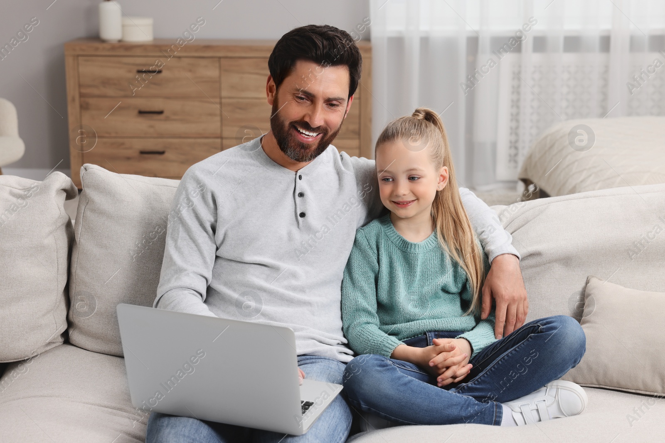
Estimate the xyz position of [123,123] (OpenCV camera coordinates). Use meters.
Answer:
(-1.24, -0.58, 3.59)

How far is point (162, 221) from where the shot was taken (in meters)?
1.39

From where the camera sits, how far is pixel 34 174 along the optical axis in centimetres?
405

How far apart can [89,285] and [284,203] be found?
1.57 ft

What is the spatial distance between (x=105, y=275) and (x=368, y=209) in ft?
2.04

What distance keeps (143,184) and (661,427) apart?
1188 mm

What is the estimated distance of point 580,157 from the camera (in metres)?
2.51

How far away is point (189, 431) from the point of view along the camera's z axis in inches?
39.8

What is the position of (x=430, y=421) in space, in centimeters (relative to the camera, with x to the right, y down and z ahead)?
(18, 37, 113)

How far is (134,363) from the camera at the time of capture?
1028mm

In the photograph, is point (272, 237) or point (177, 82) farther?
point (177, 82)

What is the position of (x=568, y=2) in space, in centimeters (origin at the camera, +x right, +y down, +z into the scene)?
(147, -136, 377)

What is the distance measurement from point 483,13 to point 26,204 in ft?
10.4

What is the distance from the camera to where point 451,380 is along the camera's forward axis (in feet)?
4.02

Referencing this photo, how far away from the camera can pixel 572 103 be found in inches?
153

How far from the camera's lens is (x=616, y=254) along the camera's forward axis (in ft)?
4.55

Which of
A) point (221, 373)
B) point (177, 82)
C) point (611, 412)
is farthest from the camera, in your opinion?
point (177, 82)

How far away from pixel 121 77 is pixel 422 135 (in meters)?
2.65

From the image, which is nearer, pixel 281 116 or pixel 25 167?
pixel 281 116

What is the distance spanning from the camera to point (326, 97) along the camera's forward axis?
51.7 inches

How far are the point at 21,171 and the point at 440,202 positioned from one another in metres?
3.52

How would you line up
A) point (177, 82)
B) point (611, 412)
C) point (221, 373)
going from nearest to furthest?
point (221, 373) → point (611, 412) → point (177, 82)

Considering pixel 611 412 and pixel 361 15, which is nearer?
pixel 611 412
